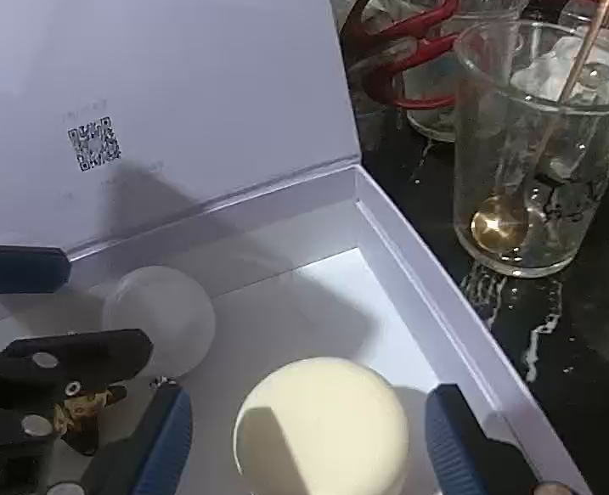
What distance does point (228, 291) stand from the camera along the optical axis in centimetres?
26.5

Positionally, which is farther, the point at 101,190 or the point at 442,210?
the point at 442,210

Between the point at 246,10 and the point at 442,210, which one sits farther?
the point at 442,210

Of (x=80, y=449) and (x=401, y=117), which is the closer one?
(x=80, y=449)

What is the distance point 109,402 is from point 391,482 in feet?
0.467

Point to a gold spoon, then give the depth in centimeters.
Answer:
(504, 218), 23.2 centimeters

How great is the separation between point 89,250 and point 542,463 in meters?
0.201

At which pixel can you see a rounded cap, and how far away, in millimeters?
(321, 456), 137 millimeters

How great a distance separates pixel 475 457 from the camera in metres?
0.085

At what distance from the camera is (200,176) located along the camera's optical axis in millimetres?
222

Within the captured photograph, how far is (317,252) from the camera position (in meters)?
0.270

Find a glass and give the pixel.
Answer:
(546, 154)

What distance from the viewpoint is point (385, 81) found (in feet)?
0.911

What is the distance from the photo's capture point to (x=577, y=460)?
18.6cm

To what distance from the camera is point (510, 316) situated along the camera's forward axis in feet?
0.793

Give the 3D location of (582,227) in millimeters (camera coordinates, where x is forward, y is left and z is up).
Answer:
(228, -135, 10)

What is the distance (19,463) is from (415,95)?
260mm

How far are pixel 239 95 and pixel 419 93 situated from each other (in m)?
0.116

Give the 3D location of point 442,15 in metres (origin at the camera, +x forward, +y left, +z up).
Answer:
(0.243, -0.071, 0.119)

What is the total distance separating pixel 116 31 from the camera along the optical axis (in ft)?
0.610
